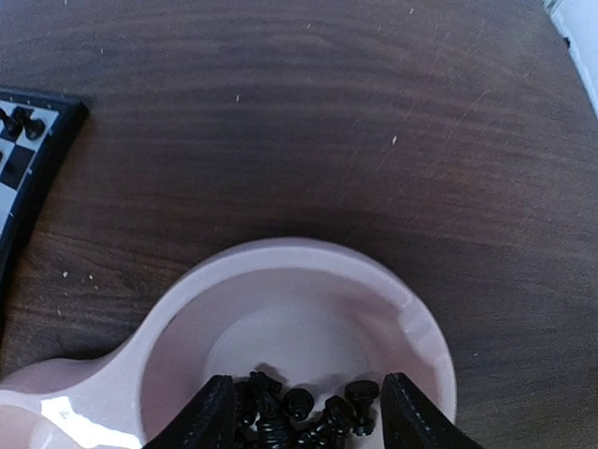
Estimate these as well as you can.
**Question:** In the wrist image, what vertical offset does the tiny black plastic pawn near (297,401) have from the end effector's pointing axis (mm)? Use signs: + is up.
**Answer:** -51

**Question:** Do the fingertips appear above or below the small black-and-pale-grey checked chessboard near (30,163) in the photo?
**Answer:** below

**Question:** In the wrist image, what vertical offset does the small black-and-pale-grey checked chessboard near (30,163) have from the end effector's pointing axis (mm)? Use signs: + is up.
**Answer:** 60

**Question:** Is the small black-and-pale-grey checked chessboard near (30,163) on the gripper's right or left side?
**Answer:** left

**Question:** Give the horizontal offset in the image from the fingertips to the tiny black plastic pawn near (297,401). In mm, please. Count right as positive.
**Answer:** -5

